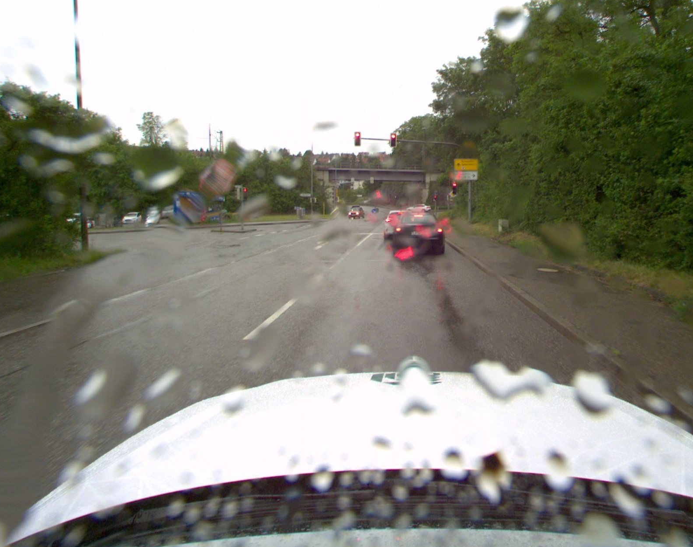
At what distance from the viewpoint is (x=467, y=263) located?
35.1 ft

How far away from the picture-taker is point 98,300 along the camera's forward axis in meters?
7.75

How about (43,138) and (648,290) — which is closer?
(648,290)

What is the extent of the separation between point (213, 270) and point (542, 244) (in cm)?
970

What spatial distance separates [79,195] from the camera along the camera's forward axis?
14.9 meters

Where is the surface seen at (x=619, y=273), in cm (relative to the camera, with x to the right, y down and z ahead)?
(546, 2, 791)

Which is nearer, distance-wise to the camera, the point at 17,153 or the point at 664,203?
the point at 664,203

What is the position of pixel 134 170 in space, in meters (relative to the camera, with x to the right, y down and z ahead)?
(-30.80, -15.31, 65.63)

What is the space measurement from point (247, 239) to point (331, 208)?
58945 millimetres

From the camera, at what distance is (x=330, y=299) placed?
7133mm

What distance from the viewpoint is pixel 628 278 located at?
24.6ft

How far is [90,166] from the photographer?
14161mm

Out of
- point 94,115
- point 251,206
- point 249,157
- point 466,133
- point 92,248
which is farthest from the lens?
point 249,157

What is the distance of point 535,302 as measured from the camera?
6.10 meters

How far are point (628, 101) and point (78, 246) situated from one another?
53.5 feet

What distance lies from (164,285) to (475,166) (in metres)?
23.6

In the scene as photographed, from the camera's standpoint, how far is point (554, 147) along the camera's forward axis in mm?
12981

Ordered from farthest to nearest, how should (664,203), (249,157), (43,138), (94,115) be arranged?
(249,157) → (94,115) → (43,138) → (664,203)

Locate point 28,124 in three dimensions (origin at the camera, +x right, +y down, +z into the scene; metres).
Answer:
(-8.55, -4.07, 12.26)

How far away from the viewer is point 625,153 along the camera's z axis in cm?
859

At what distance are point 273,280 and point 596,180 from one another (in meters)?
8.69

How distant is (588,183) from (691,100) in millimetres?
4100

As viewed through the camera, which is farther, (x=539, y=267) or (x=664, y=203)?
(x=539, y=267)
